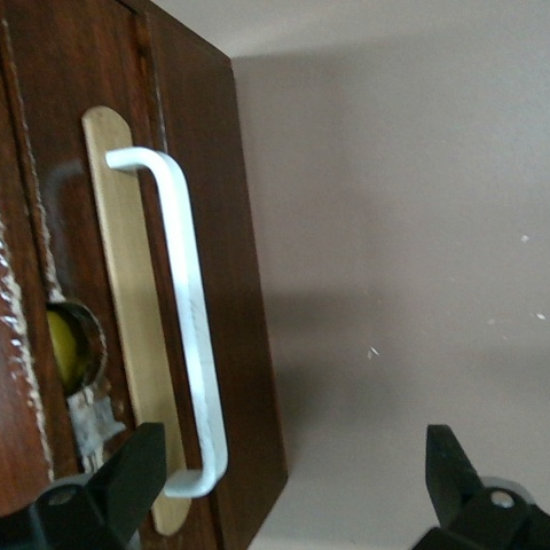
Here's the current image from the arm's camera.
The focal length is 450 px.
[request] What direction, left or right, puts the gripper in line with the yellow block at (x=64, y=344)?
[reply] I'd say left.
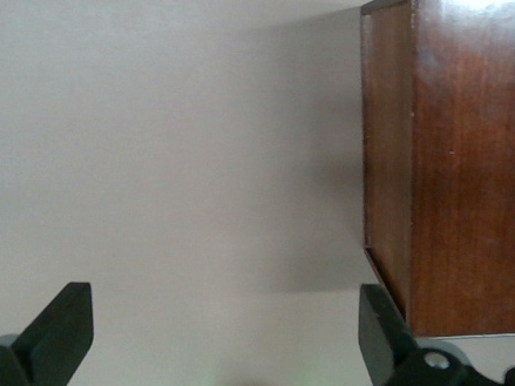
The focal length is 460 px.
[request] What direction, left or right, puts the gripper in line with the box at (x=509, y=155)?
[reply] I'd say right.
